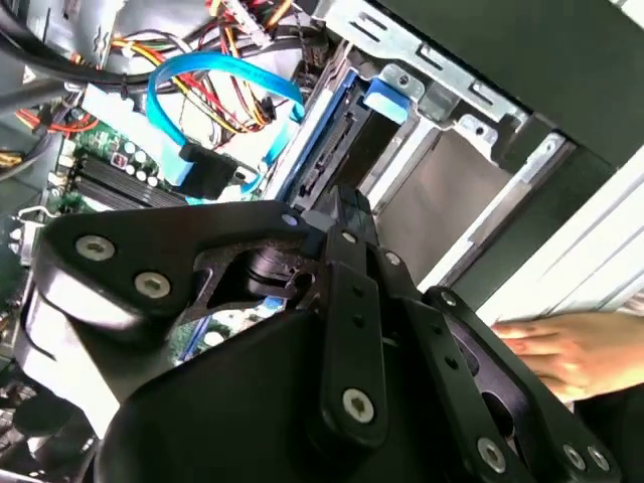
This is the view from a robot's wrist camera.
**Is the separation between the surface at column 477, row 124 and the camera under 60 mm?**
No

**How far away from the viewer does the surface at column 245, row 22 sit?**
I'd say 12.4 cm.

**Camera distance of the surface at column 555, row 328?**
About 37.8 cm from the camera.

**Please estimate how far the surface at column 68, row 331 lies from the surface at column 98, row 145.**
Roughly 28.2 cm.

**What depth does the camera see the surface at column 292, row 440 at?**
The depth is 6.2 cm.

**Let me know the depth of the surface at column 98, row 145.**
It's about 30.3 cm away.

